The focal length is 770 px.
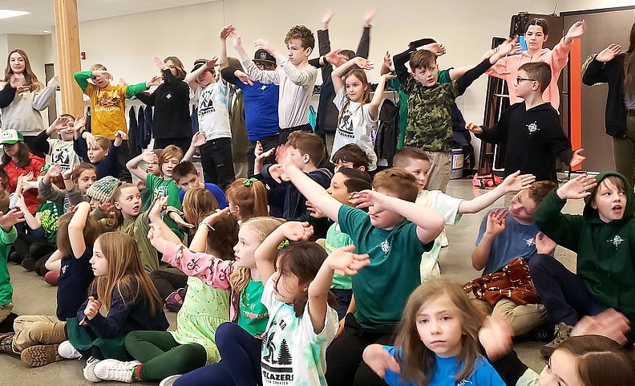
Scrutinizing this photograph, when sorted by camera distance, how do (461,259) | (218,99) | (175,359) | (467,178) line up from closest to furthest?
(175,359)
(461,259)
(218,99)
(467,178)

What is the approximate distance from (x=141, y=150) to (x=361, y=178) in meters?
7.28

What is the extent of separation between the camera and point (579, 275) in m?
3.59

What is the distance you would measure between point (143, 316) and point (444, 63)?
321 inches

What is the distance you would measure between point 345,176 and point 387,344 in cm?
95

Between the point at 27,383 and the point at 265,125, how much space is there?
12.3 feet

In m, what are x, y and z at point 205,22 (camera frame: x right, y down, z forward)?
(-2.06, -3.14, 14.27)

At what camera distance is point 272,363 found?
8.32 feet

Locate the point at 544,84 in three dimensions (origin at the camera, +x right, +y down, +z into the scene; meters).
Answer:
(1.36, -0.65, 4.73)

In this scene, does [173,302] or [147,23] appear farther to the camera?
[147,23]

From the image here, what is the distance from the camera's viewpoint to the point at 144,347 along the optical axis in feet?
11.4

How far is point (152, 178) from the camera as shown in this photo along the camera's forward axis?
17.8ft

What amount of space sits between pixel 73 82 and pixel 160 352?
606 centimetres

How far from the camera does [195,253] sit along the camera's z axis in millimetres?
3346

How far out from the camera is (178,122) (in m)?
6.96

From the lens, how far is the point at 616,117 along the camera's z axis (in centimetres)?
510

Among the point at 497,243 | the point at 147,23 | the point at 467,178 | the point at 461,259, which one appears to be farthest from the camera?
the point at 147,23

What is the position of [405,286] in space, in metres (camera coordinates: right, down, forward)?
(0.36, 0.38, 3.16)

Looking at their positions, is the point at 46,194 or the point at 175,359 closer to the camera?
the point at 175,359

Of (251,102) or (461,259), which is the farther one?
(251,102)

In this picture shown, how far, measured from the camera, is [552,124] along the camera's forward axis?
4.66 m

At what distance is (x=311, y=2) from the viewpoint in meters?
12.4

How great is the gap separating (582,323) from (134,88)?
5.50m
